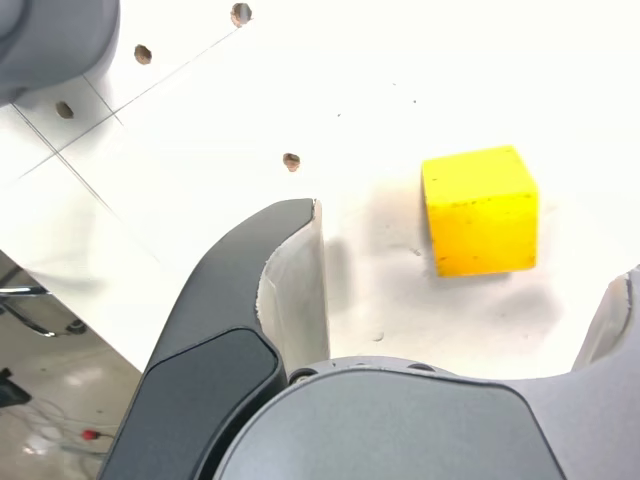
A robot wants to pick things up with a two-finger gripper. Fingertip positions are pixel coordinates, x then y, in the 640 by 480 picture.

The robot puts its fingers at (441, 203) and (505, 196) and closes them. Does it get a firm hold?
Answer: No

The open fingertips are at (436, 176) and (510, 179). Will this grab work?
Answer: No

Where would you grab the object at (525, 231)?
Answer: [[405, 211], [547, 188]]

